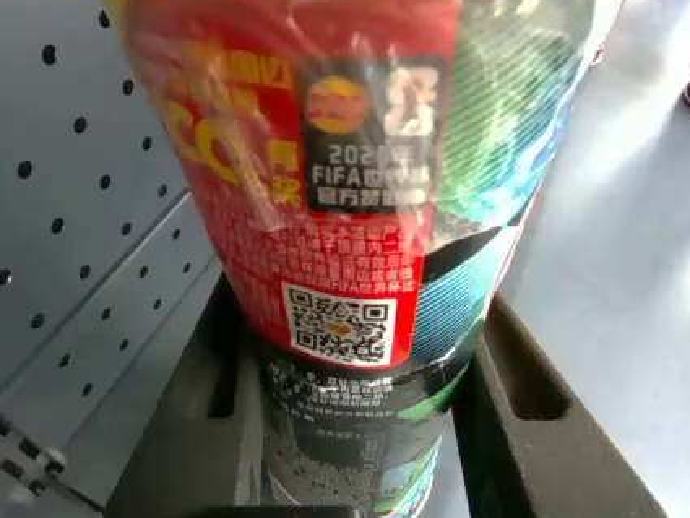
Measure point [434, 512] to point [52, 249], straight line. Report lengths in cm. No need to be exact. Don't use digits.

Eighteen centimetres

Find the distance between point [13, 458] and the camera. Report lengths in cm. No need to be exact. Don't use digits.

Twenty centimetres

Depth to point [73, 202], please. Report lengths in cm. No need to be exact. Don't use digits.

Nineteen centimetres

